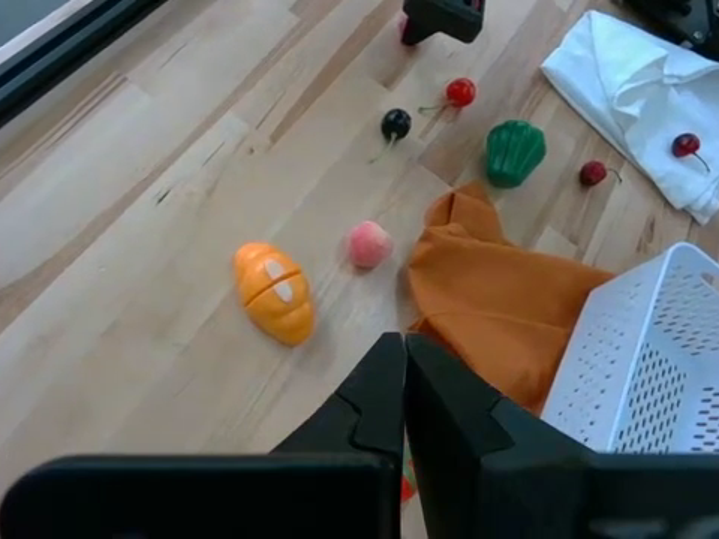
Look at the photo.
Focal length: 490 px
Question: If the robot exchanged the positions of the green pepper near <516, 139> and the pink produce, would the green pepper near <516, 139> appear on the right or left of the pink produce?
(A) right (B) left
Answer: (B) left

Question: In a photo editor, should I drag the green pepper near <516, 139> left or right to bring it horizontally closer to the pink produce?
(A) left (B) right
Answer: (A) left

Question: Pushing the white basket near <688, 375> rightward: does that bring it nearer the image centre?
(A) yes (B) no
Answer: (B) no

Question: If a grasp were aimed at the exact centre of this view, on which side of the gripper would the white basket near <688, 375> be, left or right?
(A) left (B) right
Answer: (B) right

